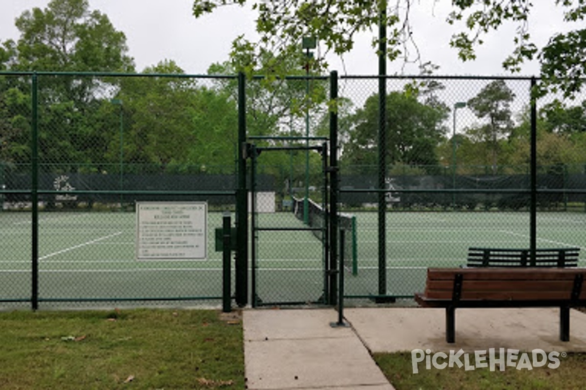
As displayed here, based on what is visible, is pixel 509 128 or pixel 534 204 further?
pixel 509 128

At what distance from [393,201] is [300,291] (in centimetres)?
612

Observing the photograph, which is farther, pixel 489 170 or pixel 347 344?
pixel 489 170

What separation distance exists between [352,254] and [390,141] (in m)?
2.72

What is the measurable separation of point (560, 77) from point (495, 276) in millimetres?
2483

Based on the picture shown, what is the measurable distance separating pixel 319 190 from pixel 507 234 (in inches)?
445

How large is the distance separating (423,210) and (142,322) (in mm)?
15133

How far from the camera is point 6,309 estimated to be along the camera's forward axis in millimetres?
7957

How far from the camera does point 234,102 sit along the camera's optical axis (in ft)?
88.6

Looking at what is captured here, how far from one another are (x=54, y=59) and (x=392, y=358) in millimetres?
59334

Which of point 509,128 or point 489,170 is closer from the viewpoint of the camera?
point 509,128

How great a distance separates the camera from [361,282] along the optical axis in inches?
412

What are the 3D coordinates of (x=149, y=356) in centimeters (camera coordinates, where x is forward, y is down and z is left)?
(583, 161, 143)

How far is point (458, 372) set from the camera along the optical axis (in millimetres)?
5453

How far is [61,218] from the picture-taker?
626 inches

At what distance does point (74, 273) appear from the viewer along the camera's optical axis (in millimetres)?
11477

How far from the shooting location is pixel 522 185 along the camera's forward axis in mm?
22000

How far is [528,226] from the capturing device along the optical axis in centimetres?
2475

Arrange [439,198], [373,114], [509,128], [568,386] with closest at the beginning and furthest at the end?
[568,386] → [373,114] → [509,128] → [439,198]

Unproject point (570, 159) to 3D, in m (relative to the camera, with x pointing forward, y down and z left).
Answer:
(28.77, -1.76, -13.60)

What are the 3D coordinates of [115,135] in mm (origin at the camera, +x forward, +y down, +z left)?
(9195, -937, 2779)

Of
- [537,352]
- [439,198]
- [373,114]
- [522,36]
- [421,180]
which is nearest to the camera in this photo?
[537,352]

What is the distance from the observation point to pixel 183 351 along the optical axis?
19.7ft
